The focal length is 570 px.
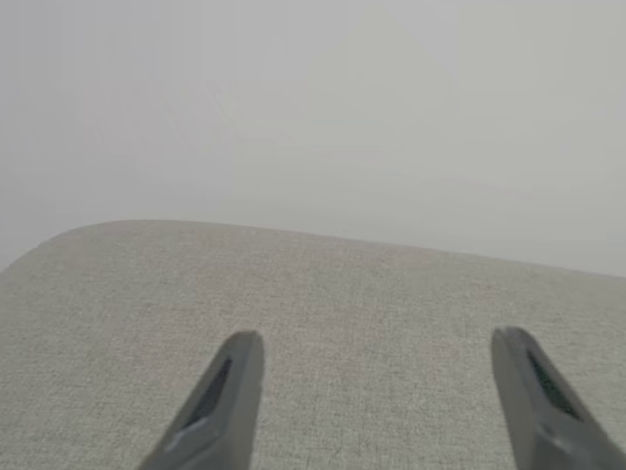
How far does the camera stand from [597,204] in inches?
23.64

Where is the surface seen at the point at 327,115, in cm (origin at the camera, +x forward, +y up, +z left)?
(58.6, 12.4, -1.1)

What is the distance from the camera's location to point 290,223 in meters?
0.647

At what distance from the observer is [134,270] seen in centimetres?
43.4

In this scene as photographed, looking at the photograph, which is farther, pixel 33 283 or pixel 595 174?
pixel 595 174

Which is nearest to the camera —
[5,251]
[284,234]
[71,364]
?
[71,364]

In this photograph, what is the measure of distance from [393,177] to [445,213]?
74mm

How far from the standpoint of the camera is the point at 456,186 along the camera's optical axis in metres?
0.609

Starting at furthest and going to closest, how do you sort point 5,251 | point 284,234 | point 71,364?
point 5,251
point 284,234
point 71,364

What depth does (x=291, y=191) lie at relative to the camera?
0.630 metres

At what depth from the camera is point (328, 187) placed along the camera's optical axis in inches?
24.58

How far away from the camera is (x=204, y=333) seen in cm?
36.7

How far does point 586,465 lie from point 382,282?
0.355m

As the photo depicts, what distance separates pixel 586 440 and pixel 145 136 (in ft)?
1.962

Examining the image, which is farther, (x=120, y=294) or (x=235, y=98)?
(x=235, y=98)

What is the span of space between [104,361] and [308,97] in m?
0.342

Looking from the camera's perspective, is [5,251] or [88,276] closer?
[88,276]

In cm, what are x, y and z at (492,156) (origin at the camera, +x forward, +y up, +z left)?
(58.8, 8.5, -18.7)

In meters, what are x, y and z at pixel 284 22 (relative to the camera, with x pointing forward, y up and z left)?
(0.549, 0.202, 0.030)

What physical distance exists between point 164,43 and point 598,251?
1.709ft

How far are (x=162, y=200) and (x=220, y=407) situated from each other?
23.04 inches

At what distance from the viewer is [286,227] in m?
0.649

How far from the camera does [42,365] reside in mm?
337
